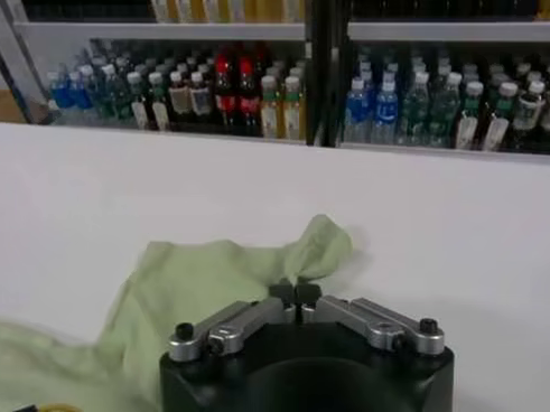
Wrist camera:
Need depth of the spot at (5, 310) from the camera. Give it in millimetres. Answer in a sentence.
In camera coordinates, the spot at (5, 310) has a depth of 228 millimetres.
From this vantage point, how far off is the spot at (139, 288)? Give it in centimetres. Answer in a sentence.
From the lens, the spot at (139, 288) is about 23.1 centimetres away.
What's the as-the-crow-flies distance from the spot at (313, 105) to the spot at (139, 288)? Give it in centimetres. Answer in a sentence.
From the spot at (313, 105) to the spot at (139, 288) it is 85.5 centimetres.
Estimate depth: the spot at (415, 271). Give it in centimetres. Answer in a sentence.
In this image, the depth of the spot at (415, 271) is roughly 22.5 centimetres.
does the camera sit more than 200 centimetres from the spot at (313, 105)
No.
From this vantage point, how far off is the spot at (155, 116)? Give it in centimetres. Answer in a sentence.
The spot at (155, 116) sits 123.4 centimetres from the camera.
